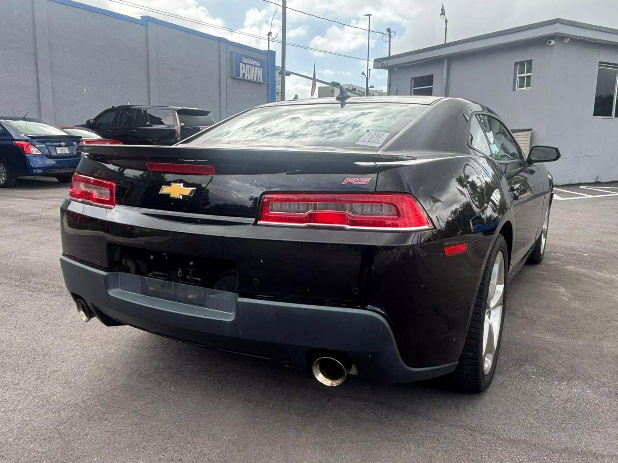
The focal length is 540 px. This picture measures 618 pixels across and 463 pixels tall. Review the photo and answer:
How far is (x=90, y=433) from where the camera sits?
2266 mm

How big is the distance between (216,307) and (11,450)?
0.99 metres

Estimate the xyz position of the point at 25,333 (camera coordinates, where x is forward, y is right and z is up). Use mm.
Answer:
(3324, -1752, -629)

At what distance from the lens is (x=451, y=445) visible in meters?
2.22

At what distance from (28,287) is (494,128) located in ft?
12.4

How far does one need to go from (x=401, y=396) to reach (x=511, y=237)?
1.21 metres

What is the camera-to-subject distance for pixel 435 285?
2.08 metres

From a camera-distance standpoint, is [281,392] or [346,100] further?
[346,100]

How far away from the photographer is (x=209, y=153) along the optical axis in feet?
7.28

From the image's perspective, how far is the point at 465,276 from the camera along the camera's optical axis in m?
2.25

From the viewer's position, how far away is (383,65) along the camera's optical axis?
19167 millimetres

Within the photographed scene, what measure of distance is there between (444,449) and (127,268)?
1564mm

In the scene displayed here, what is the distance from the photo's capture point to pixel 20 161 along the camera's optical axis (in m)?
10.5

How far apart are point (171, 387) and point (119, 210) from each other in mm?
920

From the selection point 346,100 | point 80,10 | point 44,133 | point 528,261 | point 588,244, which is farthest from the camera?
point 80,10

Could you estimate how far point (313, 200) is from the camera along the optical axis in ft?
6.61

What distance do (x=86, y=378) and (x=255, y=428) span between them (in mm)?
1016

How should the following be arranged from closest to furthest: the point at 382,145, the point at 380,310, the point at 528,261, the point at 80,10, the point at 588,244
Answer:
the point at 380,310 < the point at 382,145 < the point at 528,261 < the point at 588,244 < the point at 80,10

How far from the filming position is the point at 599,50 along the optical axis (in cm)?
1453

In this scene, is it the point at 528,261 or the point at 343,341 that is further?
the point at 528,261

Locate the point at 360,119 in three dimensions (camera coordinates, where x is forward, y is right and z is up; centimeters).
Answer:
(294, 28, 61)

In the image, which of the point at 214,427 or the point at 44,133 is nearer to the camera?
the point at 214,427

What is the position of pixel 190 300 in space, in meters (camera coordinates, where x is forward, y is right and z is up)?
(2.25, -0.49, -0.29)
